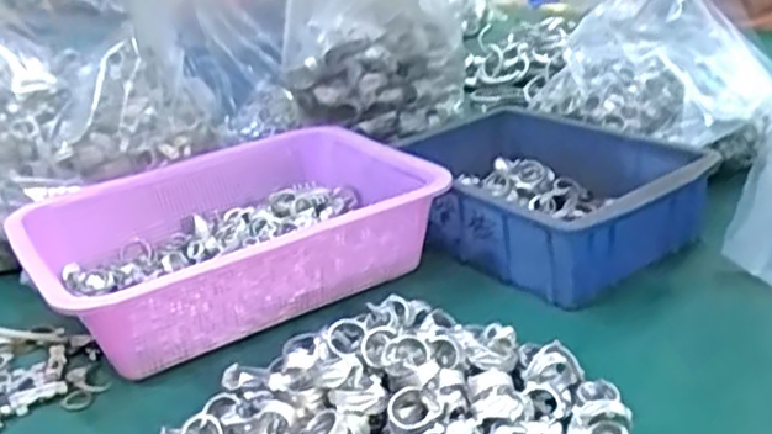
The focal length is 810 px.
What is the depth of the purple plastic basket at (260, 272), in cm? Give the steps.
Opposite edges: (39, 295), (450, 172)
Real size ≈ 34.7 cm
Apparent size = √((450 − 39)² + (295 − 172)²) = 429 px
Depth = focal length × real size ÷ apparent size = 810 × 34.7 ÷ 429 = 65.5 cm
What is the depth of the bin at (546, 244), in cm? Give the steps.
Opposite edges: (398, 147), (702, 214)
Real size ≈ 26.4 cm
Apparent size = √((702 − 398)² + (214 − 147)²) = 311 px
Depth = focal length × real size ÷ apparent size = 810 × 26.4 ÷ 311 = 68.8 cm
